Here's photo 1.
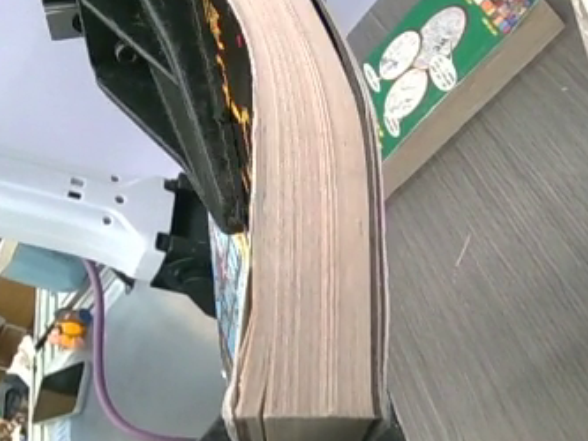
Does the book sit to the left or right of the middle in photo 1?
right

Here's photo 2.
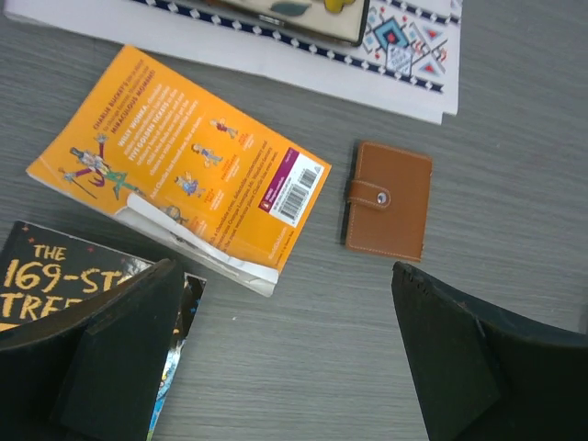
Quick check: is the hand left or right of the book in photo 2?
right

